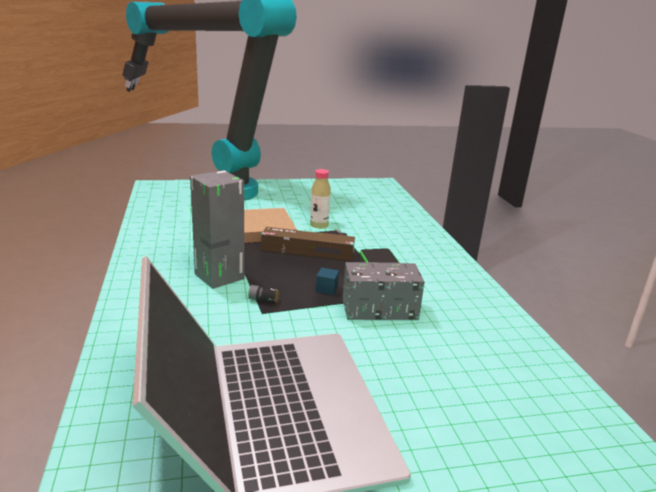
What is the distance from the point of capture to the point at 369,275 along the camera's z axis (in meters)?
0.942

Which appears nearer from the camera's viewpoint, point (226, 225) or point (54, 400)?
point (226, 225)

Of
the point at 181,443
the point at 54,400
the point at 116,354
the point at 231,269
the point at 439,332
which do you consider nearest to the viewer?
the point at 181,443

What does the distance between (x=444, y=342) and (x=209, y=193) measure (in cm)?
46.8

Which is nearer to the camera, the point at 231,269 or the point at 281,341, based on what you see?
the point at 281,341

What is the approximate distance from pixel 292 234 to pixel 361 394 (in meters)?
0.484

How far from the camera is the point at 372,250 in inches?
47.13

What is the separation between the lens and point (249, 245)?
1.202 meters

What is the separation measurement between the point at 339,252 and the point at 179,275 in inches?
12.95

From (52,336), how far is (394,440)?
179.0 centimetres

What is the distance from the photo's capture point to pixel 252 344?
85.3cm

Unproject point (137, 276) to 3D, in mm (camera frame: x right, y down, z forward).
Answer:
(-363, 59, 1050)

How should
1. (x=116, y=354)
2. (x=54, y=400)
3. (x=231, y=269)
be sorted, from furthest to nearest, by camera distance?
(x=54, y=400)
(x=231, y=269)
(x=116, y=354)

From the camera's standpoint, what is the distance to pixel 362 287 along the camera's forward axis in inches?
36.52

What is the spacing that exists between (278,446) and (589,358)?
1.852 metres

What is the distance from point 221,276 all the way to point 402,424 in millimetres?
455

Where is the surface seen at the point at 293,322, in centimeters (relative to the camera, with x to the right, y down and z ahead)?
(-5.9, 13.1, 93.8)

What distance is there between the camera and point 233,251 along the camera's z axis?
3.356ft

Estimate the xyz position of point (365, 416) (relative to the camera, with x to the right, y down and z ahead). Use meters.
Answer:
(0.049, 0.224, 0.723)

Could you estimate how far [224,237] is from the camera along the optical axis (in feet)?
3.275

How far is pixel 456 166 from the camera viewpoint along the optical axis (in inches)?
96.45

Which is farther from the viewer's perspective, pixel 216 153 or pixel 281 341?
pixel 216 153

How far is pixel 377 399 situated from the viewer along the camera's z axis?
0.773 meters
